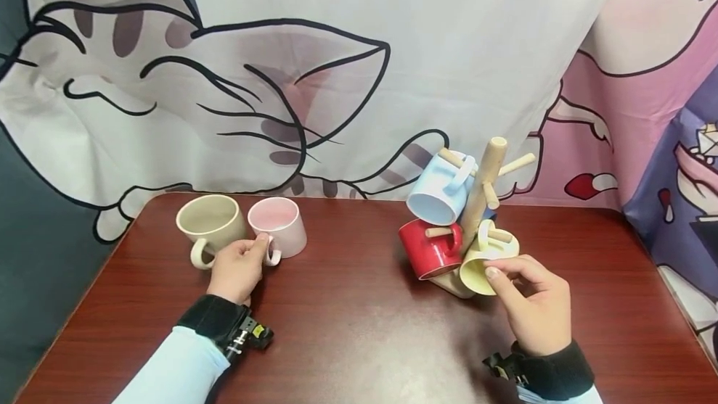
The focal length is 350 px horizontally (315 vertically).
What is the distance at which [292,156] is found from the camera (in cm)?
67.1

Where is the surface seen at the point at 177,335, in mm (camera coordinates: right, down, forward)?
(-211, 176, 431)

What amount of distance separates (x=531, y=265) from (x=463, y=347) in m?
0.224

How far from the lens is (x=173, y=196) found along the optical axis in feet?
2.513

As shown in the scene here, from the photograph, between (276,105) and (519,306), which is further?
(276,105)

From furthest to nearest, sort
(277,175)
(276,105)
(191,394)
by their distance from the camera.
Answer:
(277,175)
(276,105)
(191,394)

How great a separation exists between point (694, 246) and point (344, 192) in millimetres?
646

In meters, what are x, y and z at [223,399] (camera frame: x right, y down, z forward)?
(-0.182, 0.298, 0.481)

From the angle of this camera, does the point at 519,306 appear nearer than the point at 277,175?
Yes

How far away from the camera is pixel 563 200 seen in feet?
2.297

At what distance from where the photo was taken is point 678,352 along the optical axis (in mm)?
484

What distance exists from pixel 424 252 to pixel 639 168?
1.374 ft

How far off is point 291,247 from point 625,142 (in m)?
0.599

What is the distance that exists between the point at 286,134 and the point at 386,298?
0.354 metres

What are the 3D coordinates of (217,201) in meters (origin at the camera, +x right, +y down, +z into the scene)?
(-0.223, 0.000, 0.597)

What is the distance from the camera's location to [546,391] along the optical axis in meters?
0.323

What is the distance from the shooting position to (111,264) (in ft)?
2.122

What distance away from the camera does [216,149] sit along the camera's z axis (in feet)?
2.205

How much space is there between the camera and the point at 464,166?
43.6 cm

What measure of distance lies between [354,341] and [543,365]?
29.0 centimetres

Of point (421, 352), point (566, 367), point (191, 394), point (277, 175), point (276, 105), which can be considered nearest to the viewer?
point (566, 367)

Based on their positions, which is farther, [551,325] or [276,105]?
[276,105]

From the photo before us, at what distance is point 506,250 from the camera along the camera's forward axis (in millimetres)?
501
